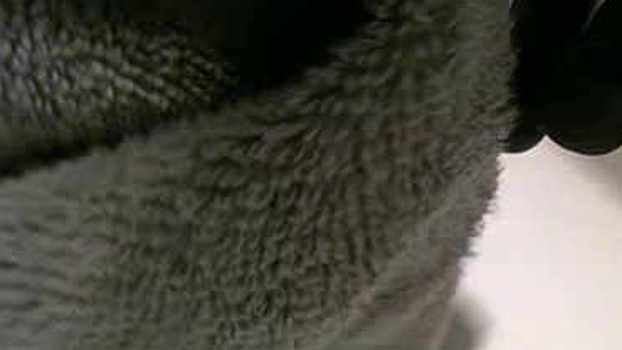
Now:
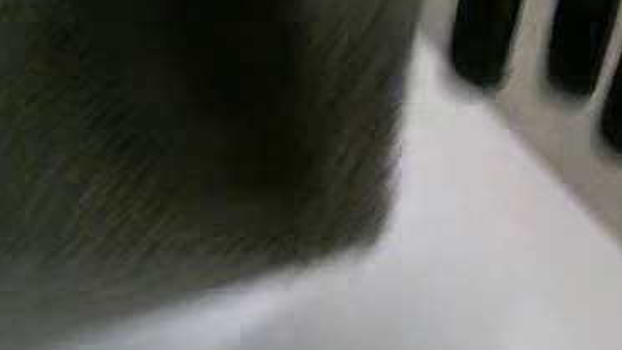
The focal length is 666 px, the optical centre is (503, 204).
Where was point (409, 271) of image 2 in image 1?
out of view
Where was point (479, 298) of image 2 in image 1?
out of view
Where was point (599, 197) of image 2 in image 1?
out of view
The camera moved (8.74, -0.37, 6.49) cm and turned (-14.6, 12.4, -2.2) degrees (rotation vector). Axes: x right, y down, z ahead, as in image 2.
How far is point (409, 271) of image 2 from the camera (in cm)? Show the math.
In image 1: out of view, so can't triangulate
Estimated depth ≈ 42.5 cm
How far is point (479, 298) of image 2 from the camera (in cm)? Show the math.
In image 1: out of view, so can't triangulate
Estimated depth ≈ 45.6 cm
